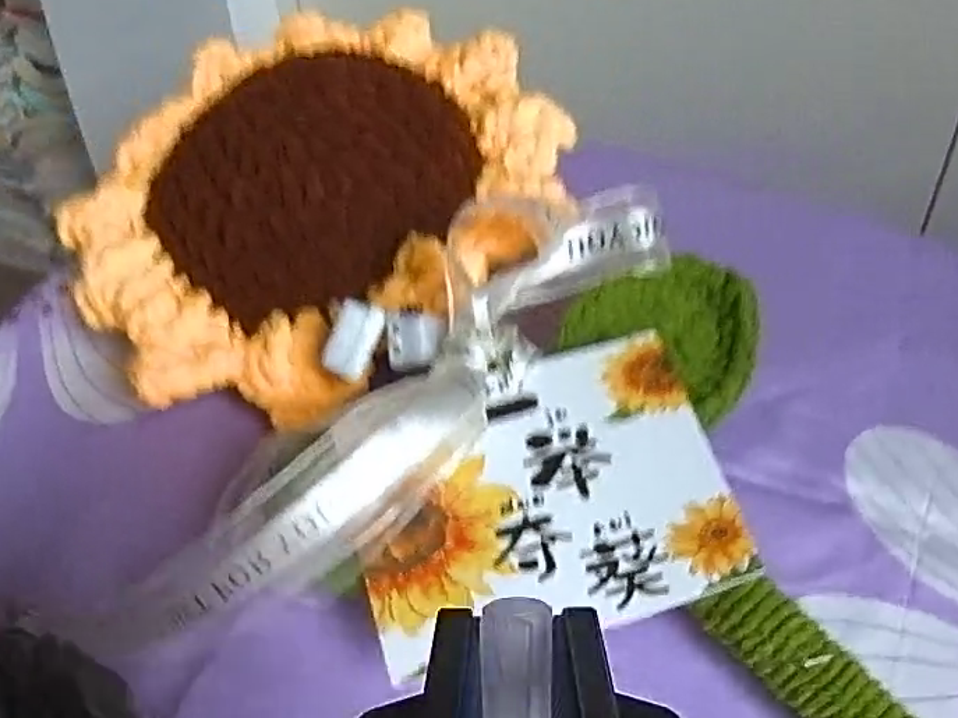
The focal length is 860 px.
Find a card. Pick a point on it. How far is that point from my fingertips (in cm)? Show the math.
Where the fingertips would meet: pixel (518, 648), depth: about 12.9 cm
Card: pixel (591, 492), depth: about 24.7 cm
Ahead = object depth - fingertip depth = 24.7 - 12.9 = 11.8 cm
Right of the fingertips: about 2.2 cm
Down from the fingertips: about -1.3 cm
Straight-line distance = sqrt(ahead^2 + right^2 + down^2) = sqrt(11.8^2 + 2.2^2 + (-1.3)^2) = 12.1 cm
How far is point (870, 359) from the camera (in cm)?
32.1
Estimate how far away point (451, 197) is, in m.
0.300
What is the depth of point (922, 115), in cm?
51.6
